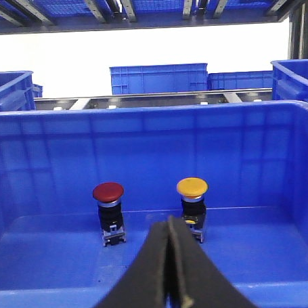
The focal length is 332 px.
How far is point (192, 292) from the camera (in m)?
0.072
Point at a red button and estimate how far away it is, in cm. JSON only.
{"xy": [108, 193], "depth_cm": 41.1}
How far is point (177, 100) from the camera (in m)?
1.122
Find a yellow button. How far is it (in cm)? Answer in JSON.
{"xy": [191, 187], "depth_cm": 41.0}
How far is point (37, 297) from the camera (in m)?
0.165
